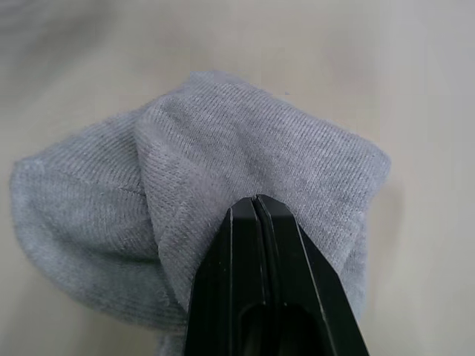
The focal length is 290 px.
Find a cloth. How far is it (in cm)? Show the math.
Position in the image: (119, 208)
Endpoints: (22, 247), (387, 171)
Size in the image = sqrt((387 - 22)^2 + (247 - 171)^2) = 373 px
Actual size: about 12.0 cm
Depth = focal length * actual size / size in the image = 290 * 12.0 / 373 = 9.3 cm
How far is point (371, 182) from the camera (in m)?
0.097
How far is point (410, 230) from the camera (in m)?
0.100
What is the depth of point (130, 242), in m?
0.082
